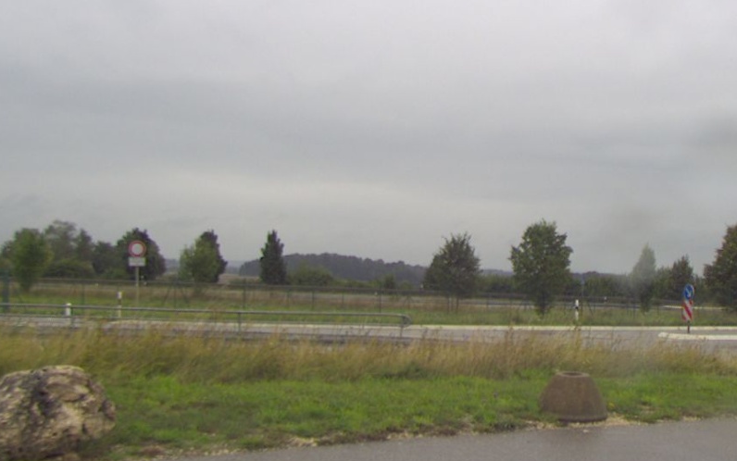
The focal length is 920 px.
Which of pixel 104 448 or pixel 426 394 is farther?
pixel 426 394

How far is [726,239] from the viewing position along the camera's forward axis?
174 ft

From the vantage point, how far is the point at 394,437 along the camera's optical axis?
25.4ft

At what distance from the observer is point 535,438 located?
7.78 m

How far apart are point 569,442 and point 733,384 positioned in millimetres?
4212

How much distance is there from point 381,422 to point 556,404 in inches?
76.6

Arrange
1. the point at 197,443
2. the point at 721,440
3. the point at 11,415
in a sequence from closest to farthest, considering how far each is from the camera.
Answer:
the point at 11,415 → the point at 197,443 → the point at 721,440

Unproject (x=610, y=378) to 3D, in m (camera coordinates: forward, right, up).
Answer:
(11.15, 3.03, -1.76)

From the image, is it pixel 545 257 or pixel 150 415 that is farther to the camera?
pixel 545 257

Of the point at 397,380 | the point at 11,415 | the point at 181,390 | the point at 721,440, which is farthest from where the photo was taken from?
the point at 397,380

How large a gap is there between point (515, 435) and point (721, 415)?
2.64 m

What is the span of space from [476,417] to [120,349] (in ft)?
12.5

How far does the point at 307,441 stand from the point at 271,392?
65.1 inches

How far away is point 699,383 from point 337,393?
470 cm

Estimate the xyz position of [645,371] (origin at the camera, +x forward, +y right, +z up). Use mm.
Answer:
(11822, 3684, -1796)

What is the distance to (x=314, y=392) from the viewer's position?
920cm

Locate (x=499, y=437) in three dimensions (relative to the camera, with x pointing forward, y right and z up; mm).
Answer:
(7760, 1138, -1713)

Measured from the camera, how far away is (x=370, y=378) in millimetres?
10391

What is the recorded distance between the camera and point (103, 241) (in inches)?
1431

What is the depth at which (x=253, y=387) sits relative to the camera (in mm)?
9181

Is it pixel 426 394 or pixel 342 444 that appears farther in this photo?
pixel 426 394

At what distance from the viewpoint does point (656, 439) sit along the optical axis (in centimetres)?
772

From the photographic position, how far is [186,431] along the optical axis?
7453mm
